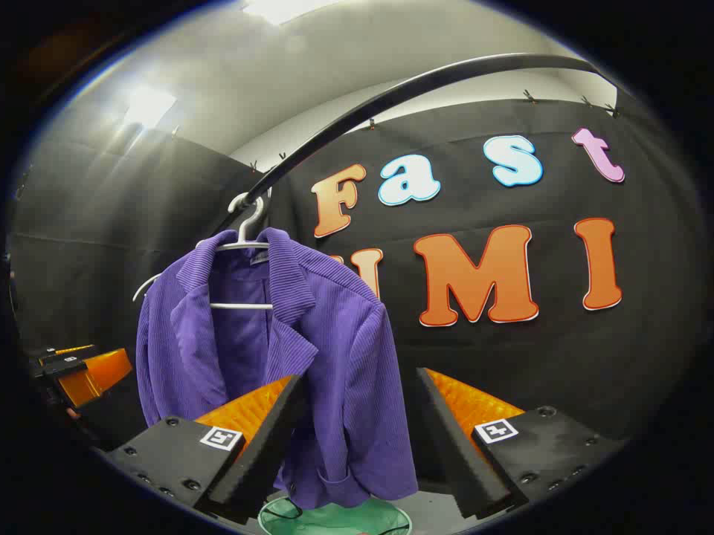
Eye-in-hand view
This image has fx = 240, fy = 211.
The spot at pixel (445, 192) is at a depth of 79.9 cm.
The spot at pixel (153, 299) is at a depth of 28.6 cm.
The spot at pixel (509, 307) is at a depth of 59.5 cm.
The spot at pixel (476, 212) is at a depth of 71.4 cm.
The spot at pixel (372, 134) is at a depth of 107.5 cm.
